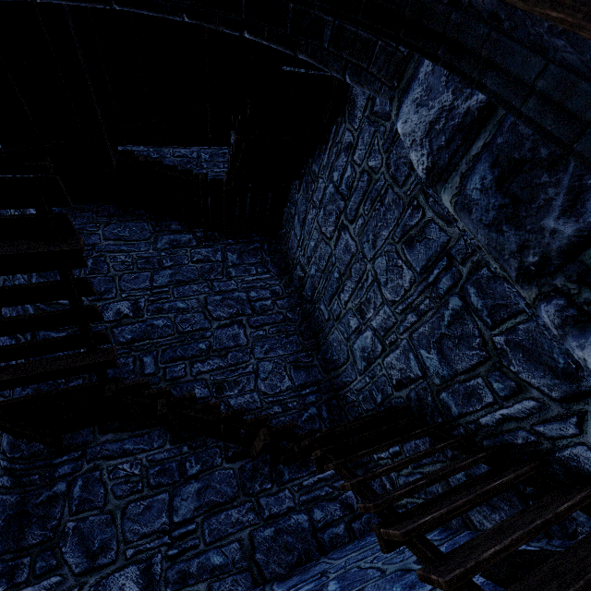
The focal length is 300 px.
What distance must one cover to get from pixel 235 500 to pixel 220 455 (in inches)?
31.6

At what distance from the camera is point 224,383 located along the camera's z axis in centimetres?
654

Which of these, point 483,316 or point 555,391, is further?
point 483,316

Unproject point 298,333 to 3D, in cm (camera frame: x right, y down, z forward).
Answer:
(8, 99, 762)

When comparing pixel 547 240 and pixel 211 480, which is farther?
pixel 211 480

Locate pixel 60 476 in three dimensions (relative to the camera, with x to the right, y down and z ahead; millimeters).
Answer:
(-4048, 3125, 5090)

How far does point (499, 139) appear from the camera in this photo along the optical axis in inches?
49.3

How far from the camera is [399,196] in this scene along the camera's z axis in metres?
4.12

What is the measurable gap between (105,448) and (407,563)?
5.22 metres

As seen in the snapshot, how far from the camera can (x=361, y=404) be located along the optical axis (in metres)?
6.00

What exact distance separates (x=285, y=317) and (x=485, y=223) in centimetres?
662

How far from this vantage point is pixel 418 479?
2.94m

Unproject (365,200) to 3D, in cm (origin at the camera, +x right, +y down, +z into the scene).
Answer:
(115, -156, 487)

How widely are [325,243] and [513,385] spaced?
4.30m

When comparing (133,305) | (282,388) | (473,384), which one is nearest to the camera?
(473,384)

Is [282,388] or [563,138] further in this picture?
[282,388]

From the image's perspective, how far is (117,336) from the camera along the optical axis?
6664mm

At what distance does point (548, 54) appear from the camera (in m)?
0.76

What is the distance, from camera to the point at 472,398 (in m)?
3.48

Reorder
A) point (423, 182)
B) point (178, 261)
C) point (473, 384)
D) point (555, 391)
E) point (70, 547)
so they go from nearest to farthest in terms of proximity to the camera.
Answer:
point (555, 391)
point (473, 384)
point (423, 182)
point (70, 547)
point (178, 261)

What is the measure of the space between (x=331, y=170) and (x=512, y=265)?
5.02 metres

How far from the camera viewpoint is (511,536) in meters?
2.07

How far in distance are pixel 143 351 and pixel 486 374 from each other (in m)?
6.43
